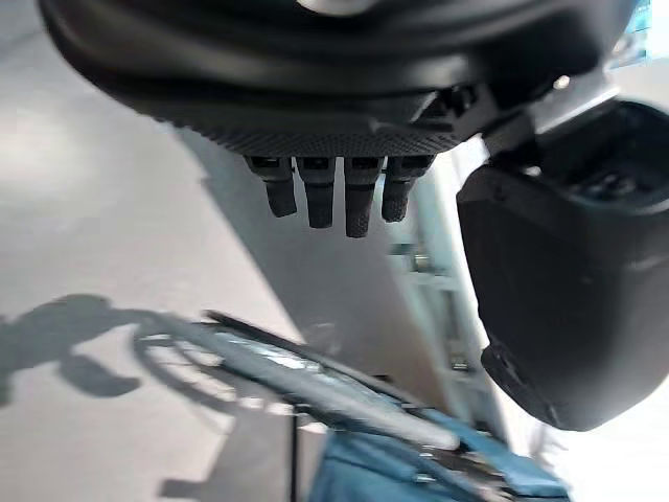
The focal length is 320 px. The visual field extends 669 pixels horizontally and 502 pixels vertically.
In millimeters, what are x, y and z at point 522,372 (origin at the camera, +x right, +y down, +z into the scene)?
(46, 29, 83)

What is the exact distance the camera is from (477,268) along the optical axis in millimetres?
79

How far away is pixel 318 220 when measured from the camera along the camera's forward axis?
0.172 m

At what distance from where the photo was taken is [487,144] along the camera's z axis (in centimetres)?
6.4

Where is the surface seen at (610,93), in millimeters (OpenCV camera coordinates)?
(40, -26, 48)

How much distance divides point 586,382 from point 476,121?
0.197 ft

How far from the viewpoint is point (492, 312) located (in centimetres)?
8.1

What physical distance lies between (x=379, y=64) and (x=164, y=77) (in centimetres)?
3.4

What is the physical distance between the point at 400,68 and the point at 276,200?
11.8 cm

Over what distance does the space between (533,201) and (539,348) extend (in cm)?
3.7

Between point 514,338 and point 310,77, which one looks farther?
point 514,338

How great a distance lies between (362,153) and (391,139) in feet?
0.034

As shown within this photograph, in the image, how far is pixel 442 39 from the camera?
0.142 feet

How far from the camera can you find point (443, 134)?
2.58 inches

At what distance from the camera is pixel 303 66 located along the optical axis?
0.155 feet

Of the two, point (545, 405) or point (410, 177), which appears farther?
point (410, 177)

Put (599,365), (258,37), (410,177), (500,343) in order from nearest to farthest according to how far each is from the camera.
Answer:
(258,37) < (599,365) < (500,343) < (410,177)

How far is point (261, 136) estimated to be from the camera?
6.5 cm

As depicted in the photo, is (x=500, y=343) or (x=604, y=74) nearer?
(x=604, y=74)

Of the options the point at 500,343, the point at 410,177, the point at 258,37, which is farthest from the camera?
the point at 410,177

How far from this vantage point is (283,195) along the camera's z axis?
154mm

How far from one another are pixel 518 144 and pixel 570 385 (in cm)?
5.5

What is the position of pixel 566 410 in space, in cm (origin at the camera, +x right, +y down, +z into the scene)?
(5.2, 3.6, 7.6)
